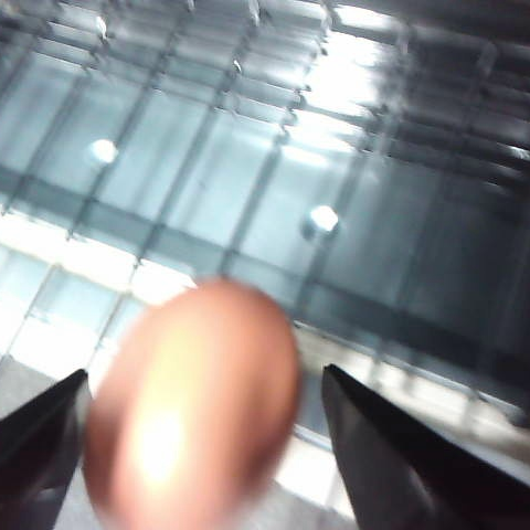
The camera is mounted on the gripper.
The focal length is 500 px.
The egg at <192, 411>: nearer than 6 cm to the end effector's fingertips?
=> yes
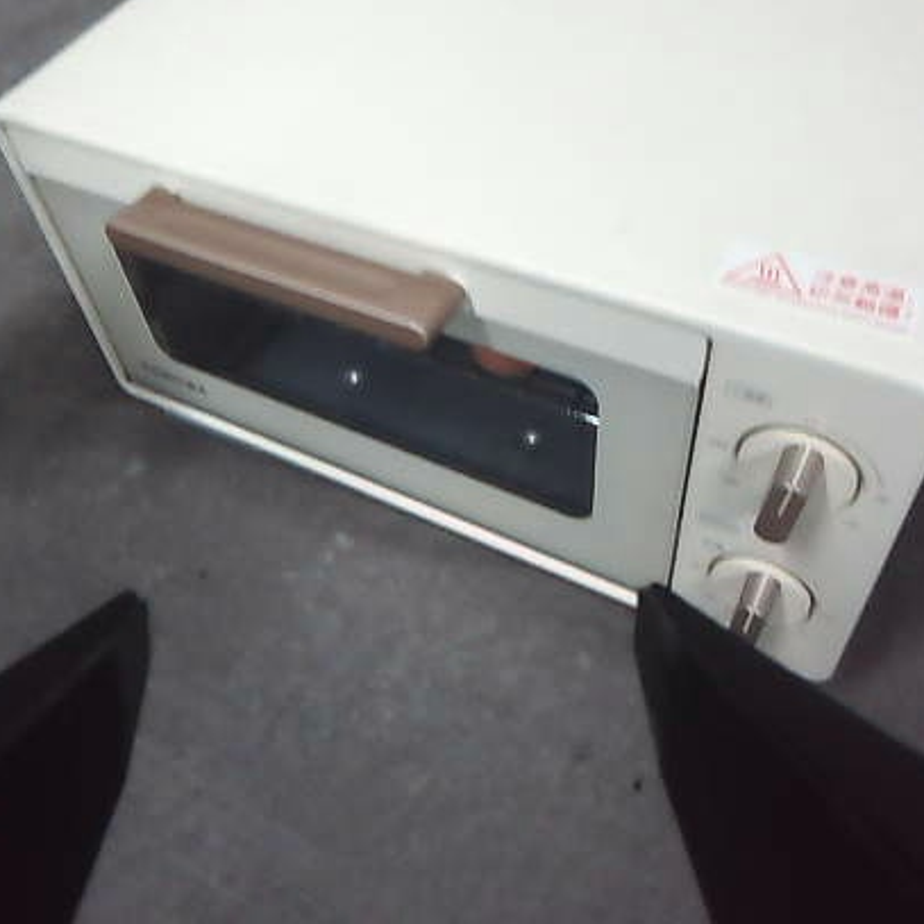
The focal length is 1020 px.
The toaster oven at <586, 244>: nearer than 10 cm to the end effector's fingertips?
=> no
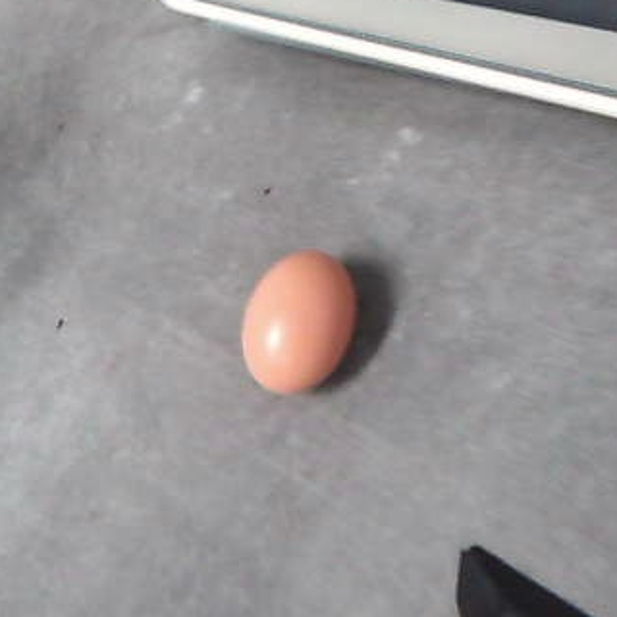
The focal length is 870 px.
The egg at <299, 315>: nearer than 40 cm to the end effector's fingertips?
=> yes
